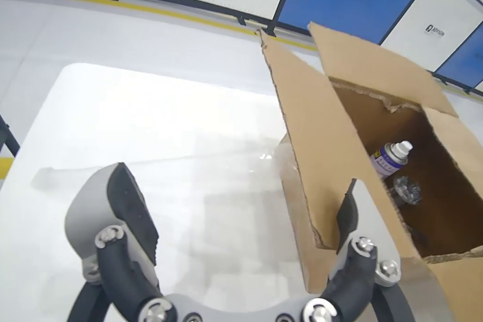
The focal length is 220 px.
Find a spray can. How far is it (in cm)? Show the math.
Pixel: (388, 154)
Opposite edges: (385, 144), (400, 168)
Span in the image = sqrt((400 - 385)^2 + (168 - 144)^2) = 28 px
True span ≈ 4.4 cm
Depth = focal length * true span / span in the image = 220 * 4.4 / 28 = 34.6 cm
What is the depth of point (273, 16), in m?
2.132
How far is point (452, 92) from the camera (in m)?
3.288
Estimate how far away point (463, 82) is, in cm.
336.1
